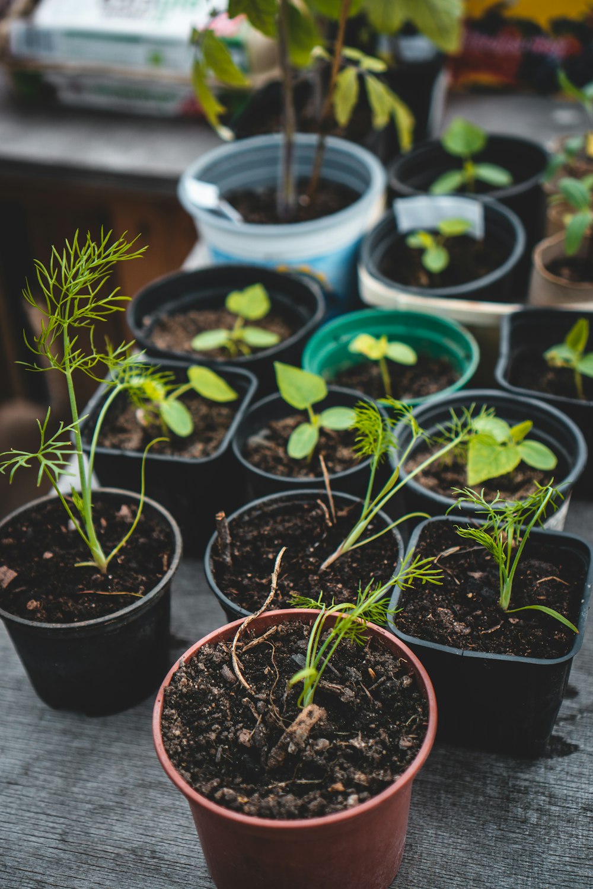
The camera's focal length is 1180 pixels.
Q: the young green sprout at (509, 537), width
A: 5.0 cm.
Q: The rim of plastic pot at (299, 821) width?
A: 10.6 cm.
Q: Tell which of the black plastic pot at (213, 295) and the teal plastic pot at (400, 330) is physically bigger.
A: The black plastic pot.
